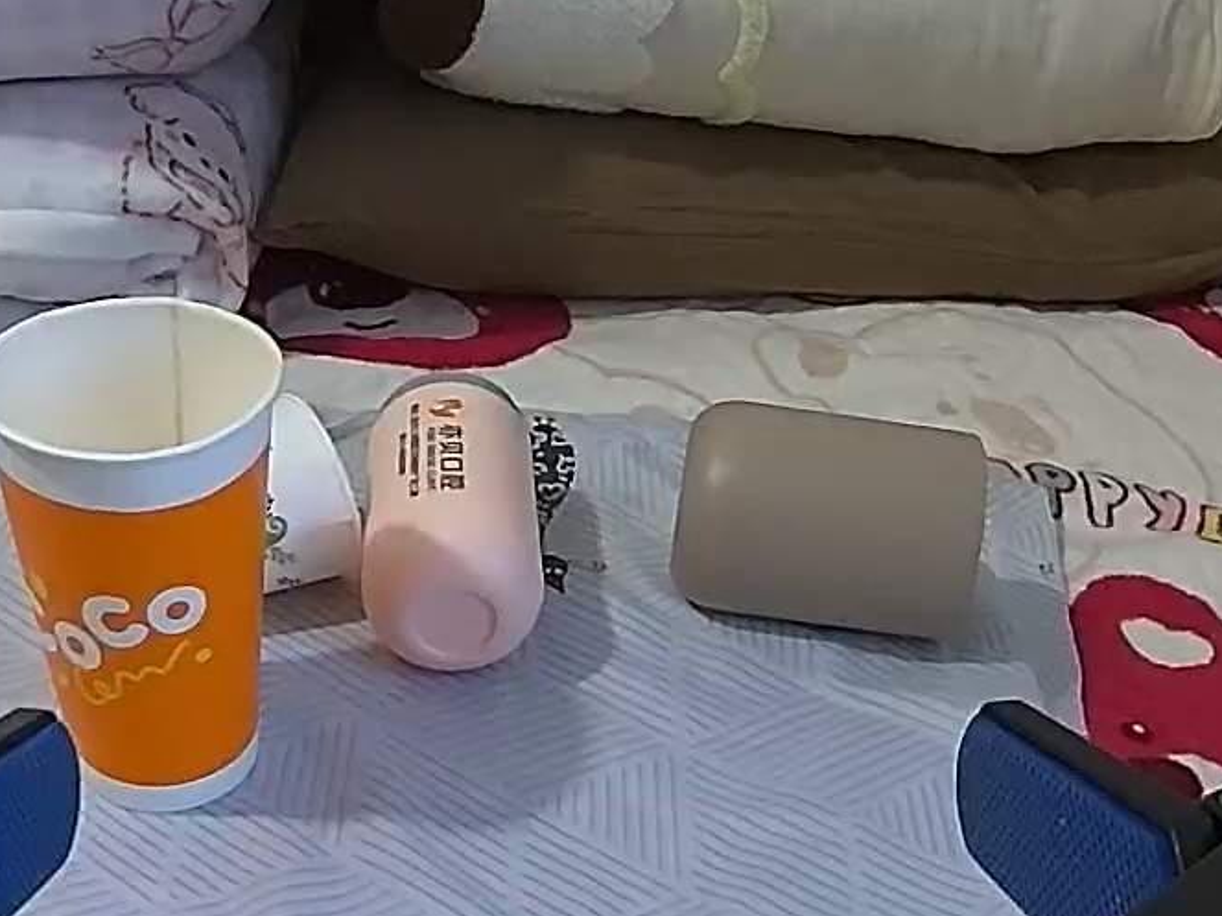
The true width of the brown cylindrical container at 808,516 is 73 mm.
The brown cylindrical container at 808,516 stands 75 mm high.
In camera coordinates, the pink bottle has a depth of 433 mm.
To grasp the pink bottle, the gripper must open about 57 mm.
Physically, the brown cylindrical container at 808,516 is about 105 mm in length.
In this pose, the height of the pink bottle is 62 mm.
